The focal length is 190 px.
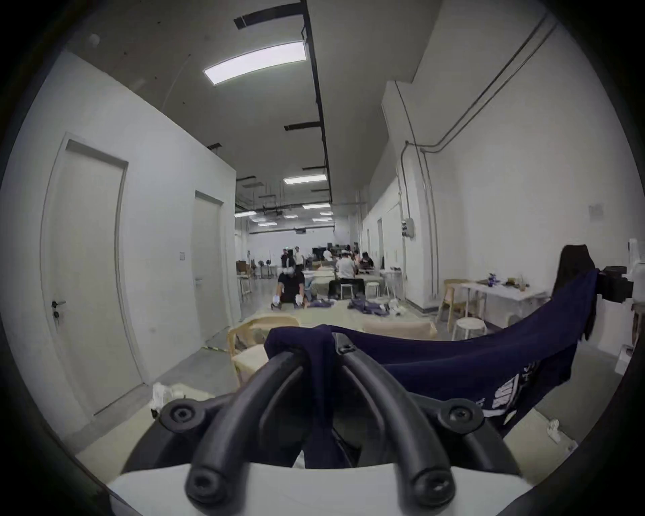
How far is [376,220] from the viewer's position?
263.11 inches

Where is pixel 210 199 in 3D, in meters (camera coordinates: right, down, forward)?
(-1.836, -0.969, 2.707)

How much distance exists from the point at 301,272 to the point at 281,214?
5.143 metres

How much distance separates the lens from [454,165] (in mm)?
2640

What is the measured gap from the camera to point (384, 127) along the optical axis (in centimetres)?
515.6

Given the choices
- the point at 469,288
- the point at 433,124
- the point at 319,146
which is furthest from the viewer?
the point at 319,146

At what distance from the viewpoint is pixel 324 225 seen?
7561 millimetres

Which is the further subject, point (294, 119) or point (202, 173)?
point (294, 119)

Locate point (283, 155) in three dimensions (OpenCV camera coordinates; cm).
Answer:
(-153.4, -405.4, 668.5)

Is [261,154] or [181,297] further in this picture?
[261,154]

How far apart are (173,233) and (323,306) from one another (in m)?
2.244

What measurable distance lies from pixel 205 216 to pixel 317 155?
19.154 ft

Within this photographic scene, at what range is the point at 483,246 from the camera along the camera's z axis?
7.215 feet

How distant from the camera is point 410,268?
3875mm

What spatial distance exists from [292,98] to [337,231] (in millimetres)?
5180

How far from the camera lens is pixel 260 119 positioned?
14.371 ft

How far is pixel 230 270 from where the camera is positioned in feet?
10.735

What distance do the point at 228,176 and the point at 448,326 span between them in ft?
14.969

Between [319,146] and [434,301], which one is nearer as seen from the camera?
[434,301]

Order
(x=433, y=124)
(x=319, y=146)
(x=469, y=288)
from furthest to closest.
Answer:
(x=319, y=146)
(x=433, y=124)
(x=469, y=288)

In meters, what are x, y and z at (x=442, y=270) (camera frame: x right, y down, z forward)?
(2.247, 0.224, 3.132)

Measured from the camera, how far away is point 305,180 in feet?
17.740

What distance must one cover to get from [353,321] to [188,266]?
86.49 inches
